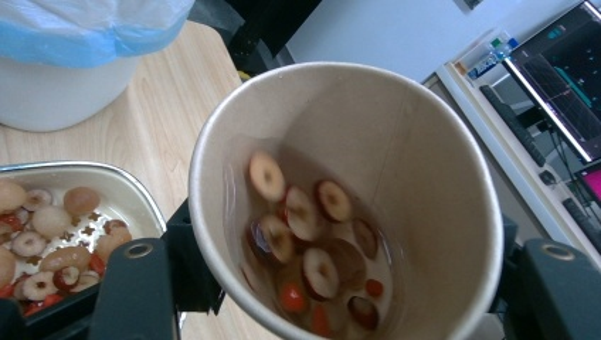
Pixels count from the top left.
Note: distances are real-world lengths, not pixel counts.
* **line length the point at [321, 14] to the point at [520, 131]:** 113.3 centimetres.
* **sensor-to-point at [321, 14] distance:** 166.1 centimetres.
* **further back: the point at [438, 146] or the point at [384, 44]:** The point at [384, 44].
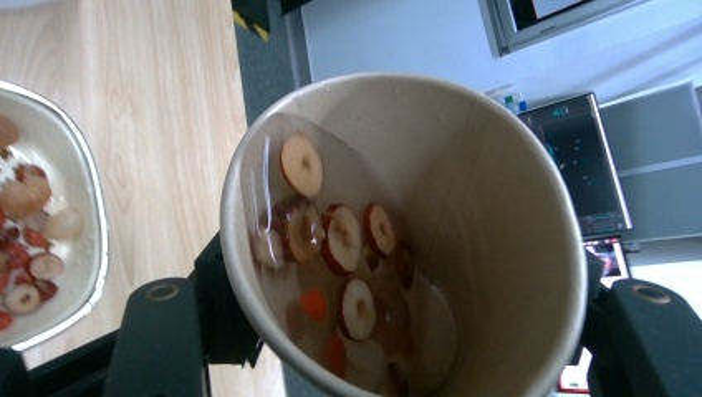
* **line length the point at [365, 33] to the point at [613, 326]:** 170.1 centimetres.
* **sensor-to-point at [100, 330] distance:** 31.5 centimetres.
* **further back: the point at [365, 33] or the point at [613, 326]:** The point at [365, 33].
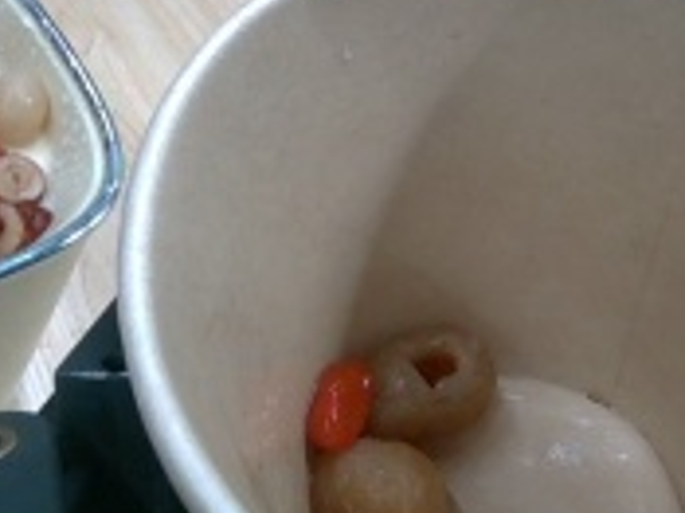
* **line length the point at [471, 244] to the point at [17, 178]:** 14.8 centimetres.
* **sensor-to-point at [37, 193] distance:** 24.2 centimetres.
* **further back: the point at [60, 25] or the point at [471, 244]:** The point at [60, 25].
